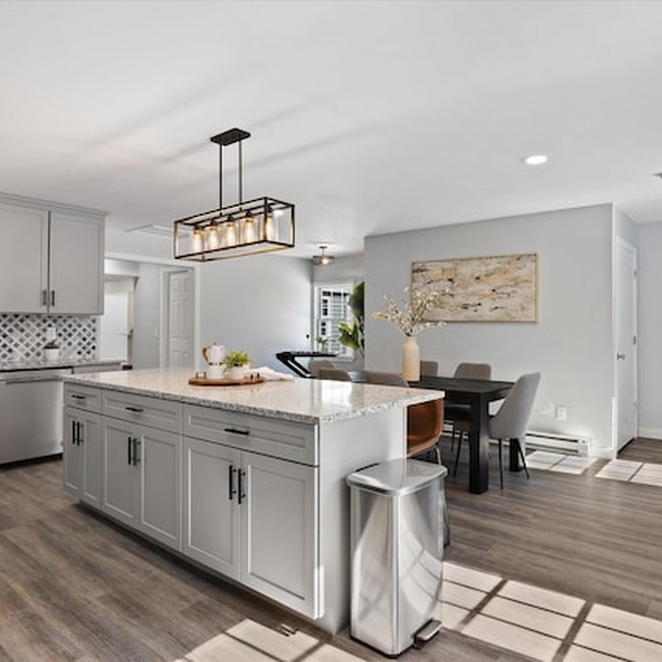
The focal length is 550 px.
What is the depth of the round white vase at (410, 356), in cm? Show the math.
Opposite edges: (411, 335), (411, 382)
Actual span ≈ 39.5 cm
Span in pixels = 382 - 335 = 47 px
Depth = focal length · actual span / span in pixels = 550 · 39.5 / 47 = 462.2 cm
